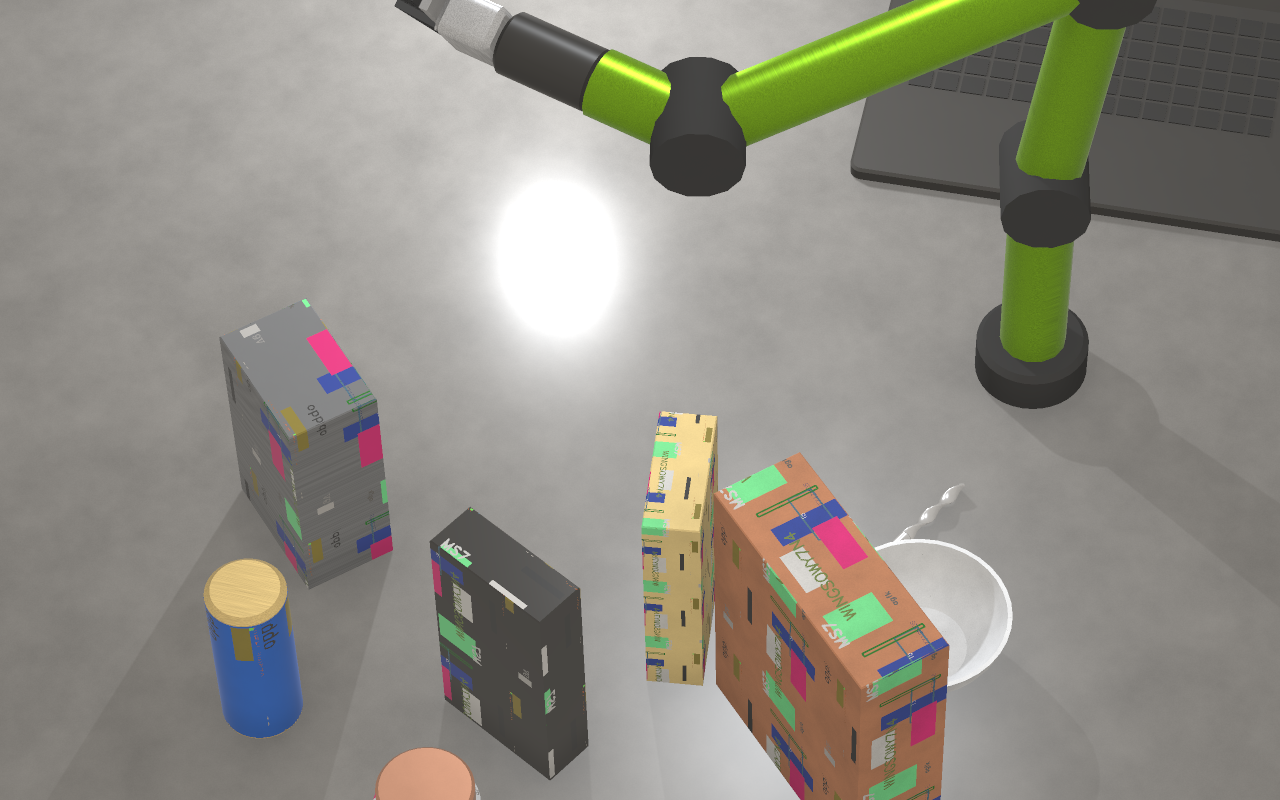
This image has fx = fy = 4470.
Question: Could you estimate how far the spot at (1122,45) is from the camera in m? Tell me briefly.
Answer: I'd say 3.26 meters.

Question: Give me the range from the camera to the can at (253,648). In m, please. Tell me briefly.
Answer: Around 2.83 meters.

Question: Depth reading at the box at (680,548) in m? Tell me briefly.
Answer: The depth is 2.82 meters.

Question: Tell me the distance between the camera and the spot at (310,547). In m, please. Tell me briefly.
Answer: It's 2.96 meters away.

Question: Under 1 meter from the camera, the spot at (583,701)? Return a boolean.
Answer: false

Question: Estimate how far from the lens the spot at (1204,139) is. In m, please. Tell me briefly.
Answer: 3.21 meters from the camera.

